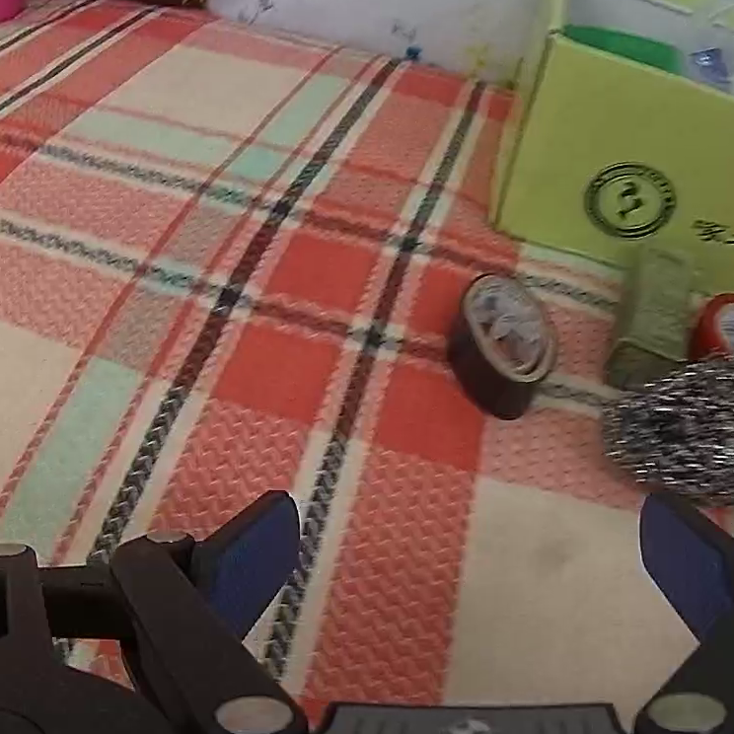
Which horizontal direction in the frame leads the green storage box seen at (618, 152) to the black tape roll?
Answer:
left
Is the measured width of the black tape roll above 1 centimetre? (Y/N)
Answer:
Y
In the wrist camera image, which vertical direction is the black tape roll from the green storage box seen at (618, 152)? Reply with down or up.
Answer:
down
